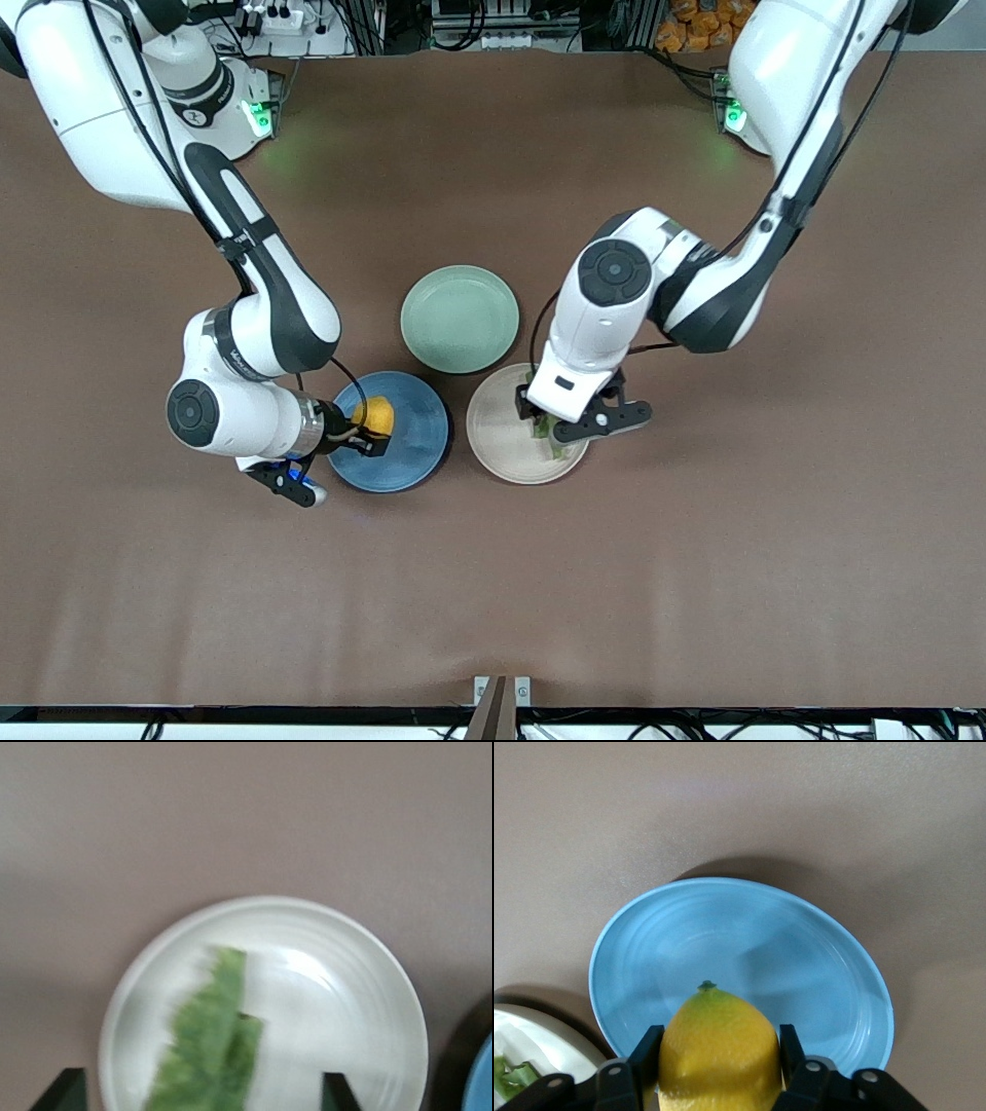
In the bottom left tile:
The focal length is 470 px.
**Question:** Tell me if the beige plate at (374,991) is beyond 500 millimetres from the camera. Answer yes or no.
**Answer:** no

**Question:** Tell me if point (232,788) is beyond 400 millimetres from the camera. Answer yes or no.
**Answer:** no

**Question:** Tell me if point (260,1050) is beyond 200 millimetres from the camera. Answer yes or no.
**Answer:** yes

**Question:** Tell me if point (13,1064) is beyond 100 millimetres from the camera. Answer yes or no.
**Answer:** yes

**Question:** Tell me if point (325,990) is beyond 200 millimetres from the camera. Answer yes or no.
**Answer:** yes

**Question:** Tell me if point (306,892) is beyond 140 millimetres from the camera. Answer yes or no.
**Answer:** yes

